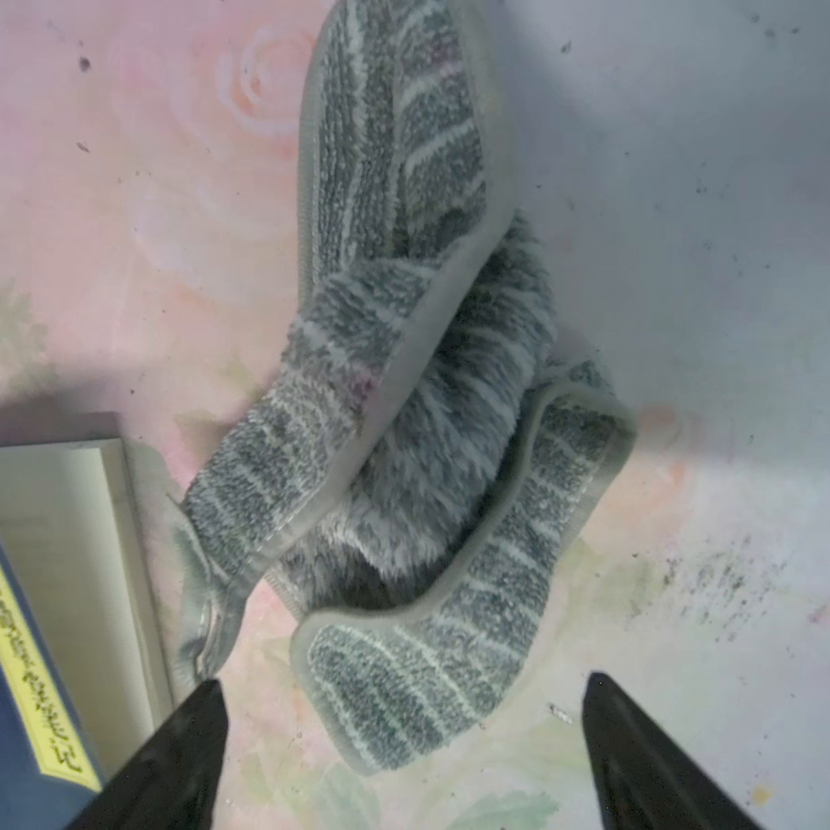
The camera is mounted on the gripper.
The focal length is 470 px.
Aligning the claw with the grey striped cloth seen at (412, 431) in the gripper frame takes 0.2 inches right and 1.4 inches up.
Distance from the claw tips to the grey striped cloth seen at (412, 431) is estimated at 2.0 inches.
